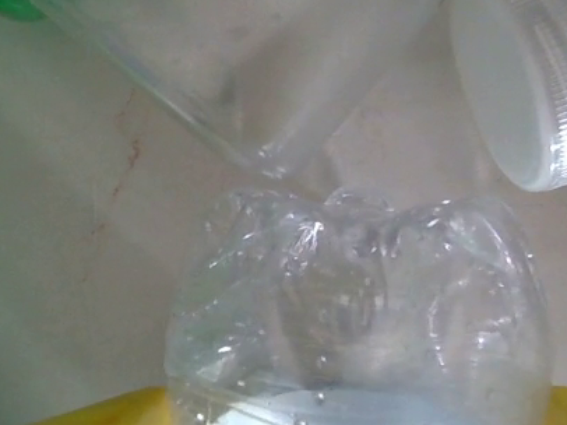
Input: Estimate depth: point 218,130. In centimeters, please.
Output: About 7.3 cm from the camera.
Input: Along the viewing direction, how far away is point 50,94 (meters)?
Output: 0.128 m from the camera.
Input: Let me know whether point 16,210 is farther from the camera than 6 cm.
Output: yes
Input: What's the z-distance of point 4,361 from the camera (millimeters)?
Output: 131 mm, roughly.
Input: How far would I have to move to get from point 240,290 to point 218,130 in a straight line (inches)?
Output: Somewhere around 1.0 in.
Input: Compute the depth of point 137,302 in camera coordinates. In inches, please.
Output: Looks like 5.0 in.
